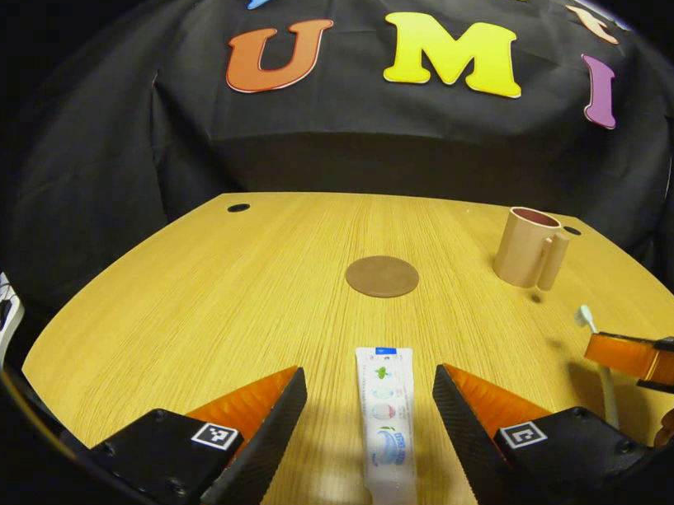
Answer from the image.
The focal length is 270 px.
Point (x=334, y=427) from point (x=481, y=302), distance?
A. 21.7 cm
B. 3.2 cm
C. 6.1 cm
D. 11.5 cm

A

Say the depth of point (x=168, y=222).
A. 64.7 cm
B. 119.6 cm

A

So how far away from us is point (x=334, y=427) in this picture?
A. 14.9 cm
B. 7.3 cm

A

